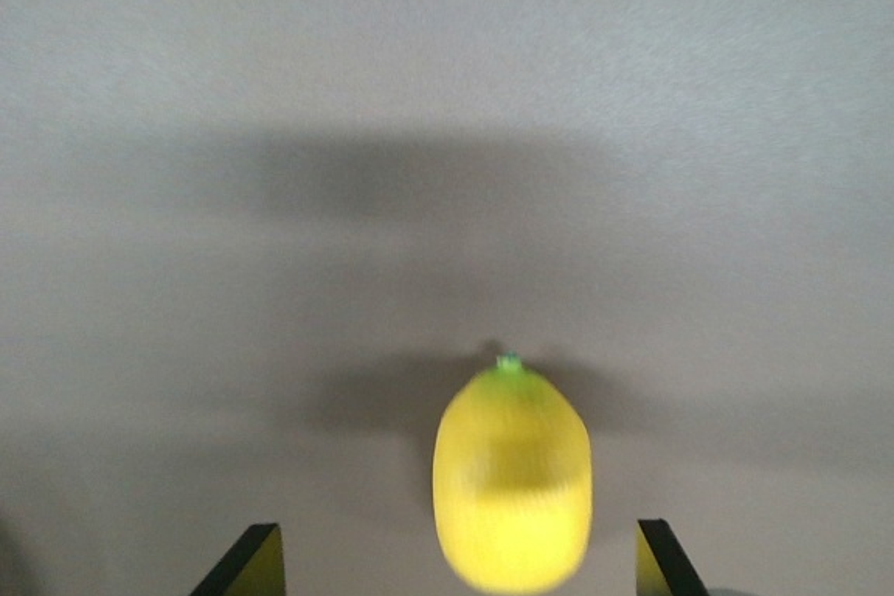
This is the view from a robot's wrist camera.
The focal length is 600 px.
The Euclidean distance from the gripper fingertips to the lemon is 3.8 centimeters.
